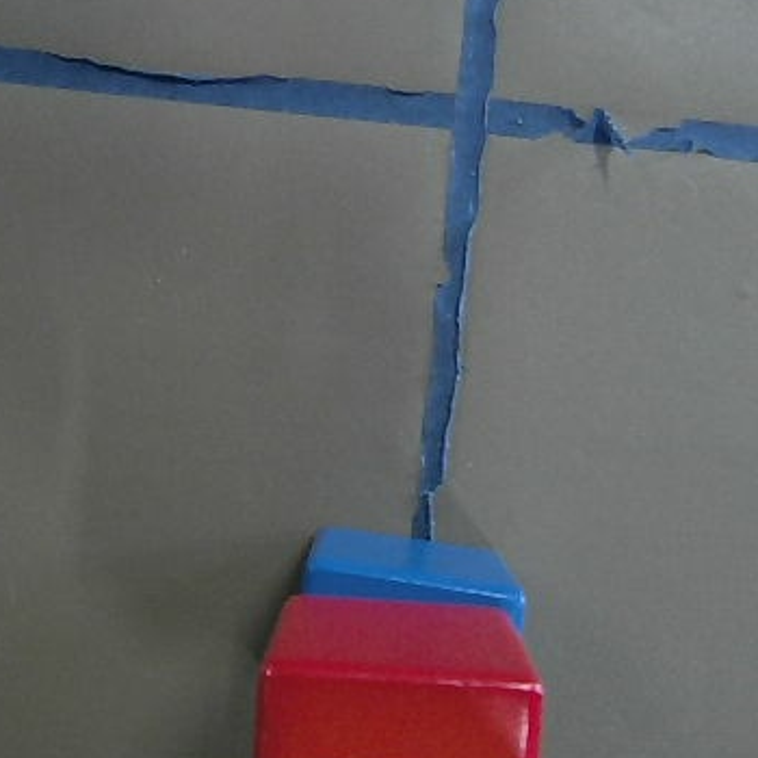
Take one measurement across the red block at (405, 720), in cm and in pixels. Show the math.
Actual span ≈ 5.0 cm
Edge pixels: (259, 712), (540, 729)
Apparent span = sqrt((540 - 259)^2 + (729 - 712)^2) = 282 px
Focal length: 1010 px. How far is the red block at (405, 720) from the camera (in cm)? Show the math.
Depth = focal length * actual span / apparent span = 1010 * 5.0 / 282 = 17.9 cm
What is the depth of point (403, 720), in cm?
17.8
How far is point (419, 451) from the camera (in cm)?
27.7
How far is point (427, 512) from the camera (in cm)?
27.6
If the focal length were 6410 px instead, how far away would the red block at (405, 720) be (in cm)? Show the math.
Depth = focal length * actual span / apparent span = 6410 * 5.0 / 282 = 113.7 cm
